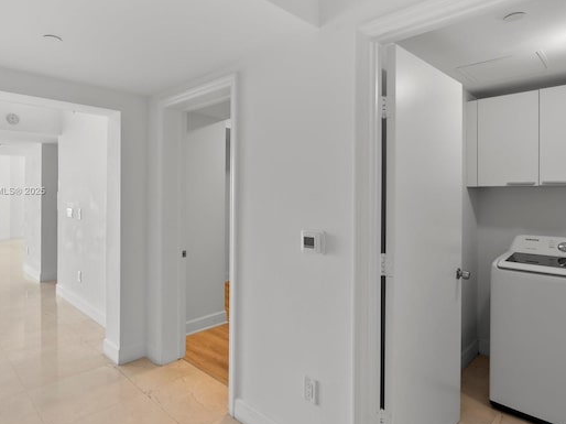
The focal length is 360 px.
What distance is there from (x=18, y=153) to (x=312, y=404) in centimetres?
770

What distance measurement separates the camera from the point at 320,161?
1878mm

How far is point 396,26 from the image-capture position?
5.27ft

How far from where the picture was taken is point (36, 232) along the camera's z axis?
572cm

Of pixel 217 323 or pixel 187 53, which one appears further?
pixel 217 323

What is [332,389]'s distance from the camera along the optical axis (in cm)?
190

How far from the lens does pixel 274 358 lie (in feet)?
7.17

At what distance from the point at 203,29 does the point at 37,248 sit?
557 cm

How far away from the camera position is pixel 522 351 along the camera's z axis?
2567 mm

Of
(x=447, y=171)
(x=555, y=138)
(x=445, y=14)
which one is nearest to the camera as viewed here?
(x=445, y=14)

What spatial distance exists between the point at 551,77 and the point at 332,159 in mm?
2329

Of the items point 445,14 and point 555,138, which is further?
point 555,138

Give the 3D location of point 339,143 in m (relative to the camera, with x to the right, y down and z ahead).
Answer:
(0.28, -0.34, 1.79)

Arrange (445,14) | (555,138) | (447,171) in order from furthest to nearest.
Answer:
1. (555,138)
2. (447,171)
3. (445,14)

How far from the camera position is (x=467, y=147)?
326 cm

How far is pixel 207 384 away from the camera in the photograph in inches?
113

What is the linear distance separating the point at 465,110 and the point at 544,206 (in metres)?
1.02

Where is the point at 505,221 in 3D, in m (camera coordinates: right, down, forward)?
(1.97, 0.08, 3.39)

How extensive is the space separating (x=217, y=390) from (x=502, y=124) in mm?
3103

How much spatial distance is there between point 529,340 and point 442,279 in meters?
0.87

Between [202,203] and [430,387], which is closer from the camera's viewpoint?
[430,387]

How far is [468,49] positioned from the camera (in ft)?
7.81

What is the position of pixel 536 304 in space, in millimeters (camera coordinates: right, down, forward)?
(1622, 586, 2493)
